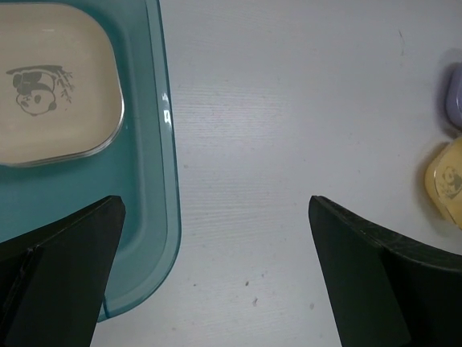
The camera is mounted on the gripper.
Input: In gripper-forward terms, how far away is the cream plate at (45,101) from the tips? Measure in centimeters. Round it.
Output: Approx. 16 cm.
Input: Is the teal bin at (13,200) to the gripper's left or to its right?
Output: Left for the teal bin at (13,200).
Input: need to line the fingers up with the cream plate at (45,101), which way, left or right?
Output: I'm going with left.
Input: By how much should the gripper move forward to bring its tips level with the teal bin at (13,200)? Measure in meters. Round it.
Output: The teal bin at (13,200) is 0.10 m ahead.
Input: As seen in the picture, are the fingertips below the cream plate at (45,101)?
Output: Yes.
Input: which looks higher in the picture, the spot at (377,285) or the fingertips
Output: In the picture, the fingertips appear higher than the spot at (377,285).
